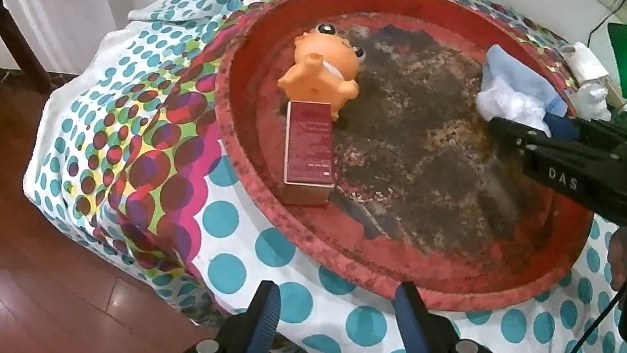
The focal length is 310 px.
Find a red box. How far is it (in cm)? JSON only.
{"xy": [309, 174], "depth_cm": 16.9}
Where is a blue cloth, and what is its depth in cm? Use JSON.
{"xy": [505, 68], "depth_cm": 23.5}
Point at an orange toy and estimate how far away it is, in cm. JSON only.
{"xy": [323, 72], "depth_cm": 18.1}
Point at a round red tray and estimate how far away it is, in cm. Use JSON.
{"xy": [423, 206], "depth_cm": 20.5}
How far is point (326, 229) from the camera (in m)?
0.189
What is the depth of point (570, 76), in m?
0.323
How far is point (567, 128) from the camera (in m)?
0.187
